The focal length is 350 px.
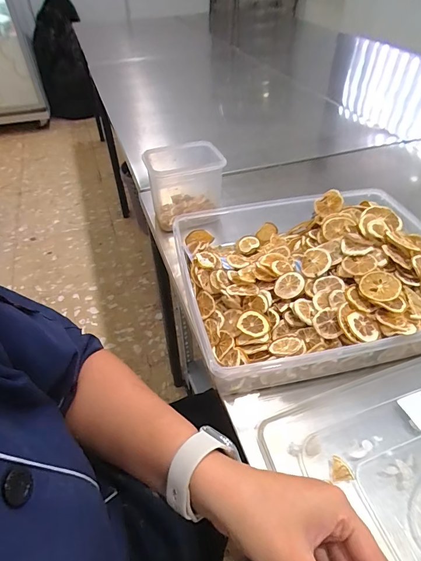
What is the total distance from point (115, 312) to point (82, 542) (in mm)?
1237

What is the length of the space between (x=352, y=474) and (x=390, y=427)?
0.224 feet

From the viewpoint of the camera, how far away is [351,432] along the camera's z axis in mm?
355

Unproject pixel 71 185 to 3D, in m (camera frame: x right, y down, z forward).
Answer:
(-0.860, -0.589, 2.135)

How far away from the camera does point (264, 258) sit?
0.504 meters

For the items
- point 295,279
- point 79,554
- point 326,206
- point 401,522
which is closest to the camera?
point 79,554

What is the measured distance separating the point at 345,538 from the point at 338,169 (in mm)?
728

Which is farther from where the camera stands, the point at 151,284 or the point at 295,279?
the point at 151,284

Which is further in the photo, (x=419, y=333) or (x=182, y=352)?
(x=182, y=352)

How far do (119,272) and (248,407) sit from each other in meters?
1.310

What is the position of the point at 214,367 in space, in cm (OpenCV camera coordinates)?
(0.4, 8.8, 35.0)

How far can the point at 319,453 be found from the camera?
13.54 inches

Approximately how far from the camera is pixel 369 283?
1.345ft

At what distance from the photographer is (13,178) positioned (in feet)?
7.224

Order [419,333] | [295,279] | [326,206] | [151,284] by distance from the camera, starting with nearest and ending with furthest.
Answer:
[419,333]
[295,279]
[326,206]
[151,284]

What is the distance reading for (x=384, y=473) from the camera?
33.1 cm

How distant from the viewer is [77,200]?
200.1 centimetres

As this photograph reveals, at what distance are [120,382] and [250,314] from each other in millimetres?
177

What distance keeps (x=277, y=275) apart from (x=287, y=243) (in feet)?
0.311

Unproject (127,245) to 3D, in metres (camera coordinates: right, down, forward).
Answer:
(-0.424, -0.177, 1.760)

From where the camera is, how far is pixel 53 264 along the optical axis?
167.5 centimetres

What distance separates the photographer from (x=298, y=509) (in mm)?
231

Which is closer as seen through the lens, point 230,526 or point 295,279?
point 230,526
